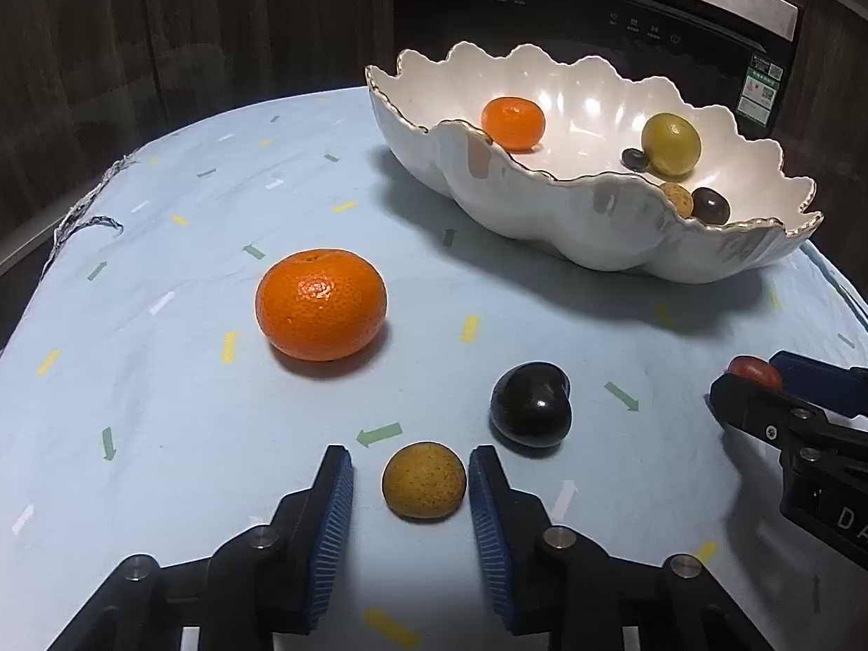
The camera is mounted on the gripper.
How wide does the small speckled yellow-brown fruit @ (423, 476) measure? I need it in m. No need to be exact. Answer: Around 0.02 m across.
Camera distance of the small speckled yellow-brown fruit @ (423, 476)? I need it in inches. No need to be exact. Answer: Approximately 4 in.
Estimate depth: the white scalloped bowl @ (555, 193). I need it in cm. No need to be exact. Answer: Close to 14 cm.
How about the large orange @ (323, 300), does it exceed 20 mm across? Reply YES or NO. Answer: YES
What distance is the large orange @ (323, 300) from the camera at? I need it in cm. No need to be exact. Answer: About 14 cm.
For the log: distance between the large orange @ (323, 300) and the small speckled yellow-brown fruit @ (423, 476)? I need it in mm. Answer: Straight line: 64 mm.
